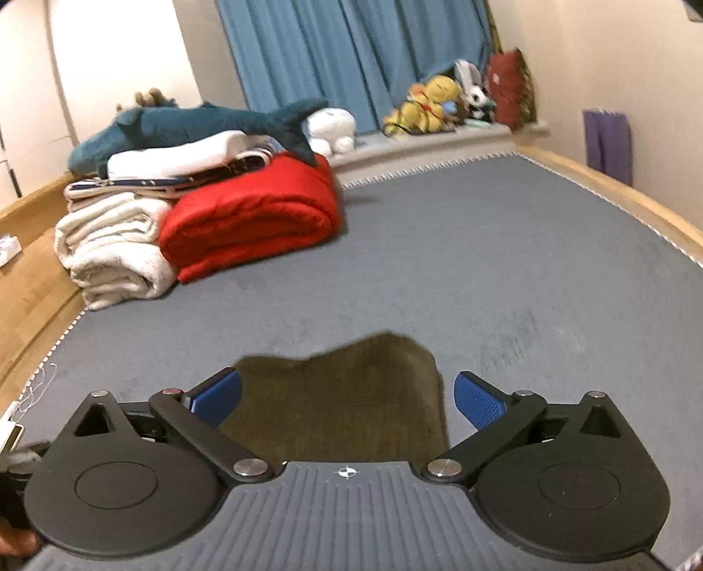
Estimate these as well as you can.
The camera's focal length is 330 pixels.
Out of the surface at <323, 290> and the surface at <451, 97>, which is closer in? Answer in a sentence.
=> Measured from the camera, the closer of the surface at <323, 290> and the surface at <451, 97> is the surface at <323, 290>.
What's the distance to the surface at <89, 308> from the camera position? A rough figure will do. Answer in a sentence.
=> In this image, the depth of the surface at <89, 308> is roughly 113 cm.
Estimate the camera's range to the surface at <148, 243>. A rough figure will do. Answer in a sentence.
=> The picture puts the surface at <148, 243> at a depth of 100 cm.
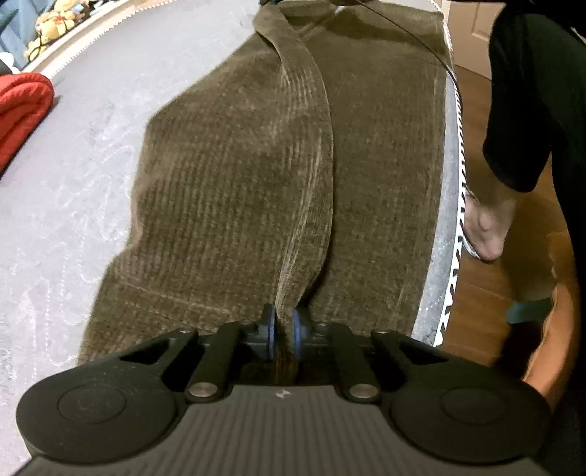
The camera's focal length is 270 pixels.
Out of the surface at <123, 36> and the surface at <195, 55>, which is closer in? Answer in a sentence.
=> Measured from the camera, the closer of the surface at <123, 36> and the surface at <195, 55> is the surface at <195, 55>.
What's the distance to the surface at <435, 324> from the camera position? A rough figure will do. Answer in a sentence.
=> In this image, the depth of the surface at <435, 324> is roughly 16 cm.
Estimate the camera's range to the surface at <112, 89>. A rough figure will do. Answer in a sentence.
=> The picture puts the surface at <112, 89> at a depth of 44 cm.
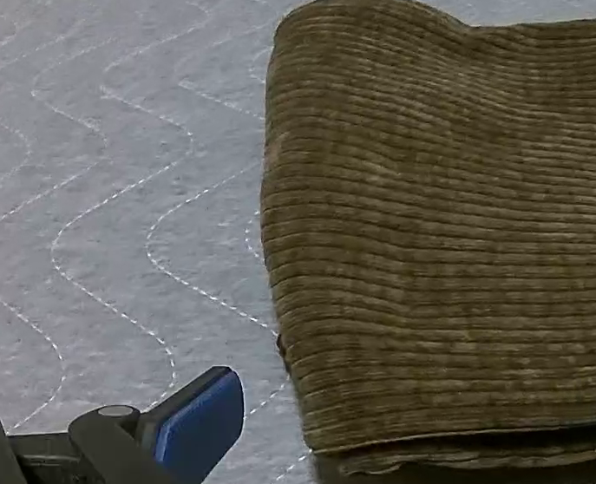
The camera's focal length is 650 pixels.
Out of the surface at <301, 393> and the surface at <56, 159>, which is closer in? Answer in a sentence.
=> Measured from the camera, the closer of the surface at <301, 393> and the surface at <56, 159> is the surface at <301, 393>.
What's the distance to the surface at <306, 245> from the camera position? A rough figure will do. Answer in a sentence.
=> In this image, the depth of the surface at <306, 245> is roughly 25 cm.
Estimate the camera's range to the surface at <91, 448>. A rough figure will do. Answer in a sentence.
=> The picture puts the surface at <91, 448> at a depth of 9 cm.
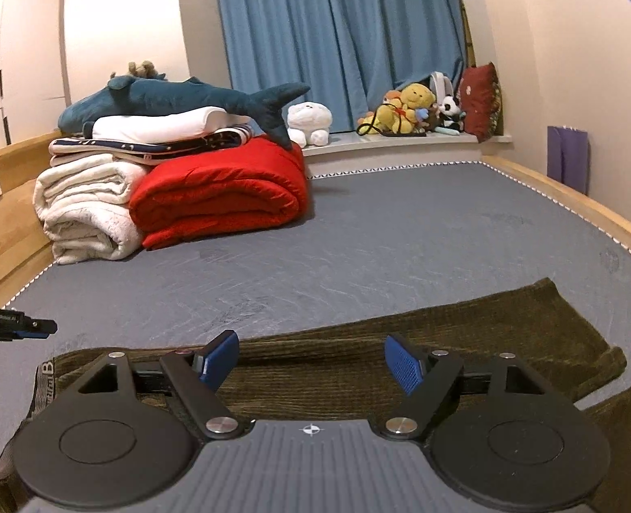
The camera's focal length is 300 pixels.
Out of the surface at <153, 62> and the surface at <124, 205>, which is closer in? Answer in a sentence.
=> Measured from the camera, the closer of the surface at <153, 62> and the surface at <124, 205> is the surface at <124, 205>.
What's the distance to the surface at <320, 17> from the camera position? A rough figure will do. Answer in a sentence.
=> In this image, the depth of the surface at <320, 17> is roughly 154 cm.
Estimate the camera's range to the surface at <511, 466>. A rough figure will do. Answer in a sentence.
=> The picture puts the surface at <511, 466> at a depth of 4 cm.
